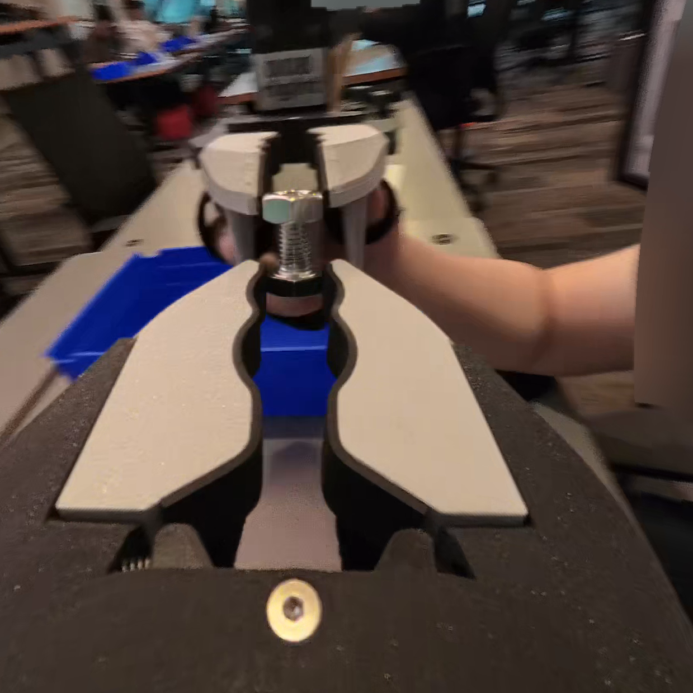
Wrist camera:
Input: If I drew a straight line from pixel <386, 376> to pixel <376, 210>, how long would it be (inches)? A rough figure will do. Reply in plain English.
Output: About 6 in.
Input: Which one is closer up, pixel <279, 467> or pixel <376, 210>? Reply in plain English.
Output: Pretty sure it's pixel <376, 210>.
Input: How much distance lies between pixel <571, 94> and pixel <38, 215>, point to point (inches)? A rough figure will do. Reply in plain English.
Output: Approximately 171 in.
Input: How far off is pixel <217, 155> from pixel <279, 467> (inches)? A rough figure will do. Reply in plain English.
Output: Roughly 13 in.
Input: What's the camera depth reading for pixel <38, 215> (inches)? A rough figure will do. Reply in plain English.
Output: 121 in.
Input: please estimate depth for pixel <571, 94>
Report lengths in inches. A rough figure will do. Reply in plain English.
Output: 145 in.
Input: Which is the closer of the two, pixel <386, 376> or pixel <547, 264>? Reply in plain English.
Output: Closer: pixel <386, 376>
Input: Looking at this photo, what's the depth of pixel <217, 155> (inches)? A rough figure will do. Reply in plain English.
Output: It's about 6 in away.
